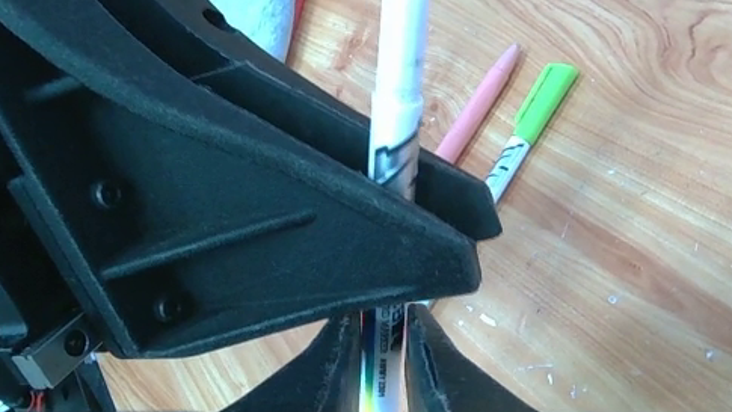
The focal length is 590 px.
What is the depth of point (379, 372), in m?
0.15
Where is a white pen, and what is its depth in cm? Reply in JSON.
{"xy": [403, 15], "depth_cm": 10.3}
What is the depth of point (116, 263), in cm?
12.3
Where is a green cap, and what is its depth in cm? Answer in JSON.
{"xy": [559, 76], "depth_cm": 27.1}
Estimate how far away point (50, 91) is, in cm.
11.3
